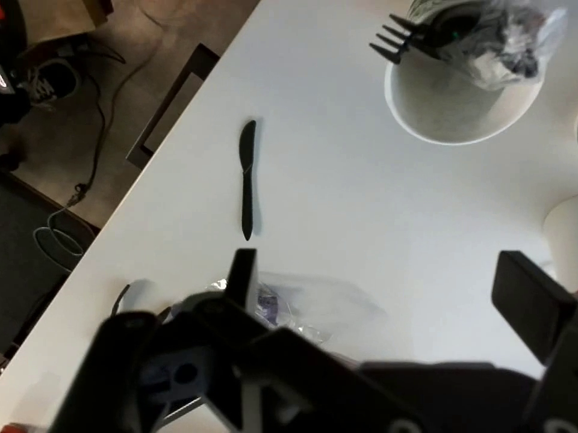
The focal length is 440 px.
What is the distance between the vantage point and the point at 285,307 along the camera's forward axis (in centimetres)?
62.7

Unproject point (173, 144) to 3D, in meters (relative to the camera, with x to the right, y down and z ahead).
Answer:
(-0.124, -0.078, 0.473)

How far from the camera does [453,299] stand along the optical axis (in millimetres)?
557

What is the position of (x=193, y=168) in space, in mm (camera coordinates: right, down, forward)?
(-106, -54, 489)

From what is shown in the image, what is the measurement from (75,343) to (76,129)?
3.603 feet

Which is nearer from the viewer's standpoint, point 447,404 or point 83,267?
point 447,404

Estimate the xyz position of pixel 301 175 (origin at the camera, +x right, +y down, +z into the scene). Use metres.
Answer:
(0.014, -0.044, 0.469)

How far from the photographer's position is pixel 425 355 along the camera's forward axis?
649mm

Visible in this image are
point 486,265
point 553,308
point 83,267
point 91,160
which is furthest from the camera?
point 91,160

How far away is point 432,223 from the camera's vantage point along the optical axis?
1.576ft

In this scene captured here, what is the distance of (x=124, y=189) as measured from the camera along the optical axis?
1826 millimetres

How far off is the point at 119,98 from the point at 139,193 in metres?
1.150

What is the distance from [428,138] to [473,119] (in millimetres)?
35

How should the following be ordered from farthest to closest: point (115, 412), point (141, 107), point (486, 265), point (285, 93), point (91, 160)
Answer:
point (91, 160)
point (141, 107)
point (486, 265)
point (285, 93)
point (115, 412)

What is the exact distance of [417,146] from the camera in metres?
0.422

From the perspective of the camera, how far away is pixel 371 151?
435 millimetres

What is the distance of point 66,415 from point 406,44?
0.781 ft

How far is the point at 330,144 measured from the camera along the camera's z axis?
438 millimetres

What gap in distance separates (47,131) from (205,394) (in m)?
1.862

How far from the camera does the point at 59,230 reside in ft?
6.808

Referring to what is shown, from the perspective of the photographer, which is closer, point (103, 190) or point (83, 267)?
point (83, 267)

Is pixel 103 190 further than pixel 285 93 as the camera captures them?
Yes

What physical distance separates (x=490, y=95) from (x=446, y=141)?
0.048 metres
